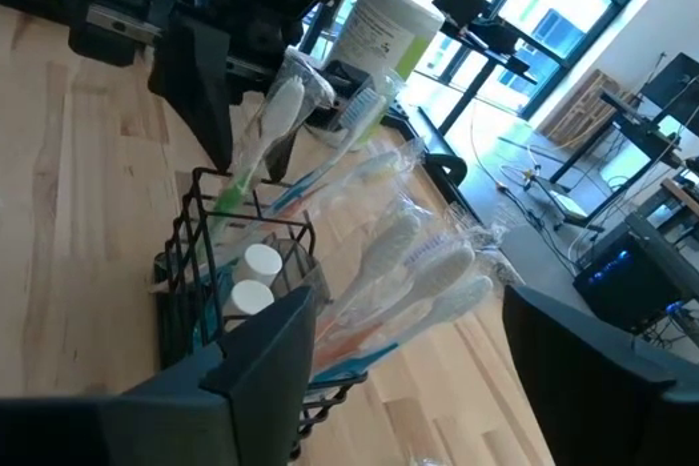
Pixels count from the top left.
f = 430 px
Checking alignment with the green wrapped toothbrush located at 250,175: does the arm go left or right?
Options: left | right
=> left
Along the approach direction, how far must the gripper still advance to reach the green wrapped toothbrush located at 250,175?
Options: 7.4 centimeters | 23.3 centimeters | 41.5 centimeters | 13.1 centimeters
=> 13.1 centimeters
